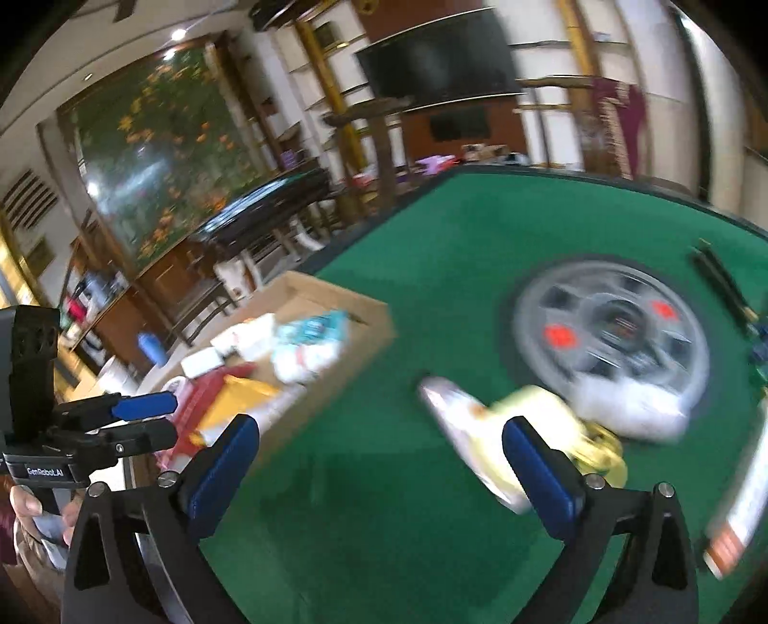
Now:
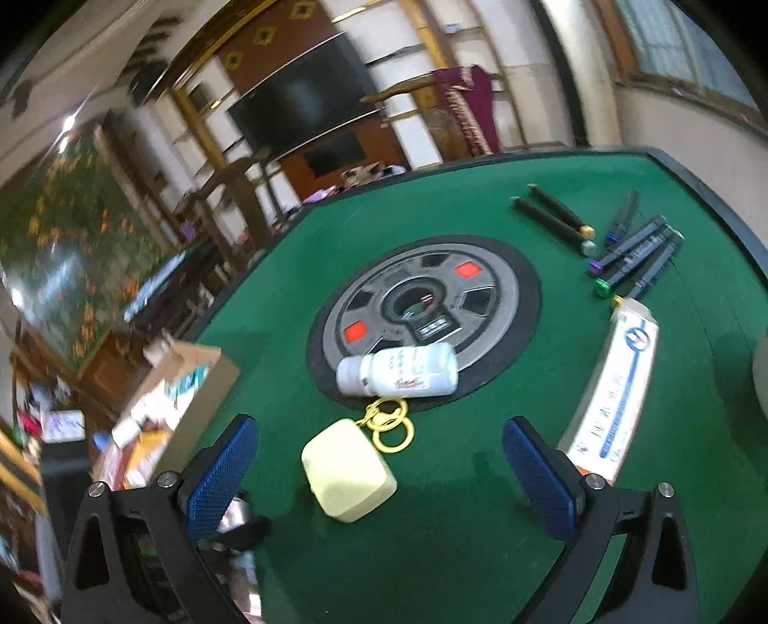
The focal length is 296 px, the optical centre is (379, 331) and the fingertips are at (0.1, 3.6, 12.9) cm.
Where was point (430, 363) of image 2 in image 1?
[668, 411]
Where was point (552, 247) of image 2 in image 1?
[722, 316]
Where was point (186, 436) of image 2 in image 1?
[315, 399]
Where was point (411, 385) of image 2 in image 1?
[649, 426]
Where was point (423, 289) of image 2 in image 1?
[625, 313]
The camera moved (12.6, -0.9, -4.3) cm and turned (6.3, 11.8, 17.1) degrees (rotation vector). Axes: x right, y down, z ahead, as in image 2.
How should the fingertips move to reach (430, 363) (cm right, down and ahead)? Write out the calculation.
Same point in image 1: (668, 411)
Lens distortion: too large to triangulate
Estimated depth ≈ 17.8 cm
Right of the camera = (x - centre x) * depth / focal length = (430 - 379) * 17.8 / 296 = 3.1 cm
Down from the camera = (y - centre y) * depth / focal length = (363 - 331) * 17.8 / 296 = 1.9 cm
From the fingertips = (right, down, depth) - fingertips = (3.1, 1.9, 17.8) - (0.1, 3.6, 12.9) = (3.0, -1.7, 4.9) cm
Is that point where the fingertips would close? no
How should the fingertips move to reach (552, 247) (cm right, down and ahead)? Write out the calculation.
Same point in image 1: (722, 316)
Lens distortion: too large to triangulate
Estimated depth ≈ 25.0 cm
Right of the camera ≈ 17.2 cm
Down from the camera ≈ -8.4 cm
From the fingertips = (right, down, depth) - fingertips = (17.2, -8.4, 25.0) - (0.1, 3.6, 12.9) = (17.1, -12.0, 12.1) cm
Is that point where the fingertips would close? no
